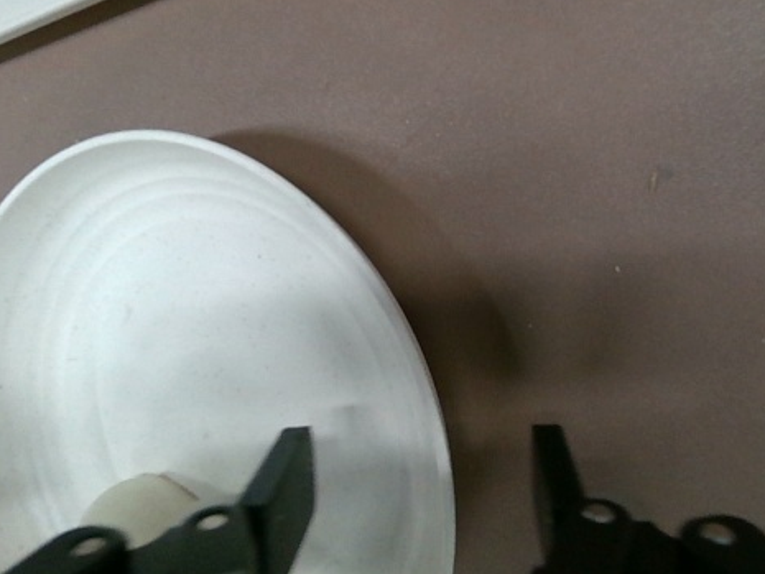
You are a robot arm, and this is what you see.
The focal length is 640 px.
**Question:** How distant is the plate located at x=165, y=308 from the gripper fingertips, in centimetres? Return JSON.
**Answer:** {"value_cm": 10.6}

